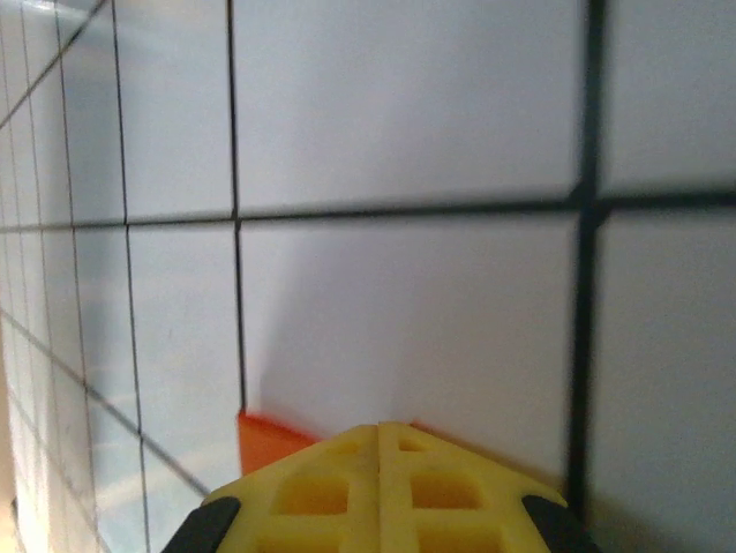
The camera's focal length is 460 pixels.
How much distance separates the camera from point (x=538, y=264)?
around 7.1 centimeters
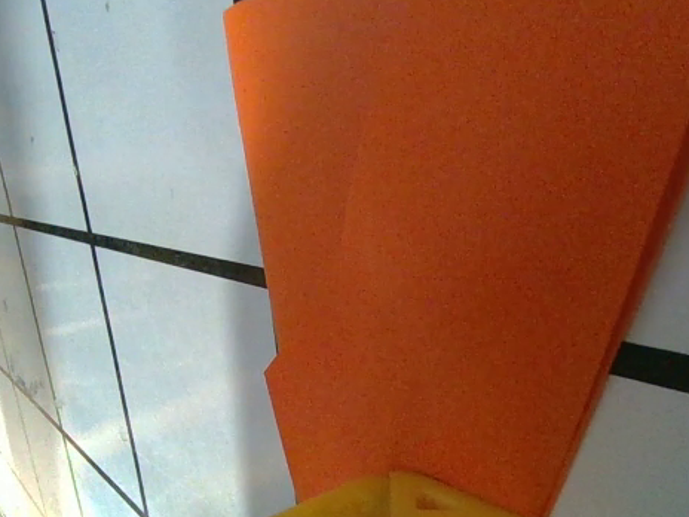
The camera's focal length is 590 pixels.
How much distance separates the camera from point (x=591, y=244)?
around 5.8 centimeters
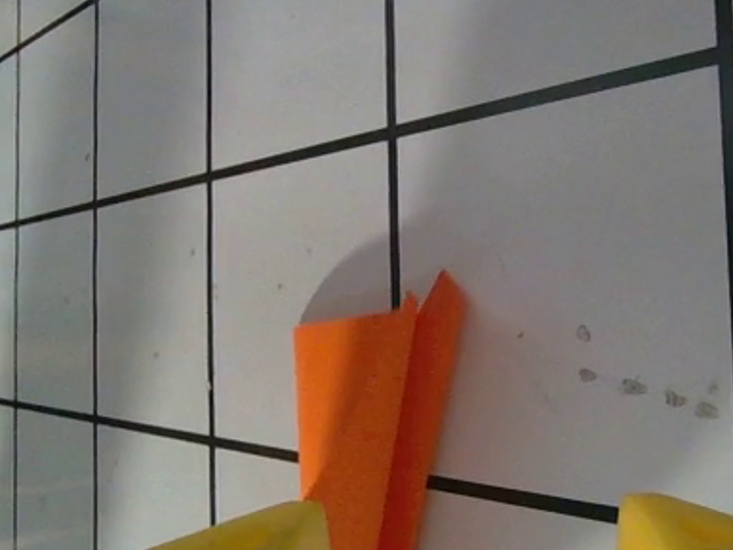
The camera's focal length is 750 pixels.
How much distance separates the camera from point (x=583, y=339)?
around 17.3 centimeters
